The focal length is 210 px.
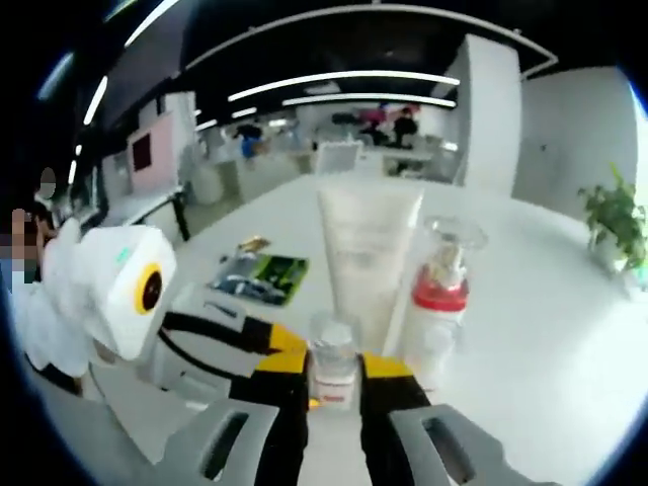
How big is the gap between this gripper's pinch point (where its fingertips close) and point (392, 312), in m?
0.04

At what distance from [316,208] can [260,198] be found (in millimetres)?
271

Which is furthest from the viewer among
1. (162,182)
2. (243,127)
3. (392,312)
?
(243,127)

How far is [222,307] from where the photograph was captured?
14.1 centimetres

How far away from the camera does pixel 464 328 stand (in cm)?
23.8

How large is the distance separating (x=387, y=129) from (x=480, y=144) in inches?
67.59

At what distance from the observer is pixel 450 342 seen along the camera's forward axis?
104mm

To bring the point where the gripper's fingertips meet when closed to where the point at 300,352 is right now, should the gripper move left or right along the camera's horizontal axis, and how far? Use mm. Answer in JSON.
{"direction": "left", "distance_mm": 30}

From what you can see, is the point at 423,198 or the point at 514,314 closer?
the point at 514,314

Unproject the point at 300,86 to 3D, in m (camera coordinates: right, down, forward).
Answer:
(-0.652, -2.924, 2.918)

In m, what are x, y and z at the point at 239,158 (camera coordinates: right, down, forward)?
(-1.360, -1.305, 2.564)

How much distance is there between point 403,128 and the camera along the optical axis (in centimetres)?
318.8

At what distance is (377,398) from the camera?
0.06 meters

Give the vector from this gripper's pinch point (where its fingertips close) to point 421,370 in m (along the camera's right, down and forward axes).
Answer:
(0.038, 0.014, -0.023)

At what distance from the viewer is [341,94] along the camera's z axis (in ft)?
9.87

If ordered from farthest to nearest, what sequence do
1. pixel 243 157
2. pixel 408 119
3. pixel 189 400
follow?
pixel 408 119
pixel 243 157
pixel 189 400

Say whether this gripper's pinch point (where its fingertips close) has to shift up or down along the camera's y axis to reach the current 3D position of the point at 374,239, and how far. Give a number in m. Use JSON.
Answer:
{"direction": "up", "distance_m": 0.063}

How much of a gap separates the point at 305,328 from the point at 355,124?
3.80m

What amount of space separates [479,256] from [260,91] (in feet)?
13.85

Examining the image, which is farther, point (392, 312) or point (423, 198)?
point (423, 198)

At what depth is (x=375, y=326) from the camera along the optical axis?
0.502ft

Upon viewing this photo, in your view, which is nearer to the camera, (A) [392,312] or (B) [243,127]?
(A) [392,312]

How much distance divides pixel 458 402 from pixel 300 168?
8.927ft

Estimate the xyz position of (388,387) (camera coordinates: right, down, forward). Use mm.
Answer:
(20, 53, 71)

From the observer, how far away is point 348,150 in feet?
5.67

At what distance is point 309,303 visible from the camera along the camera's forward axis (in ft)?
0.98

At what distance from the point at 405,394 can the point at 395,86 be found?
162.24 inches
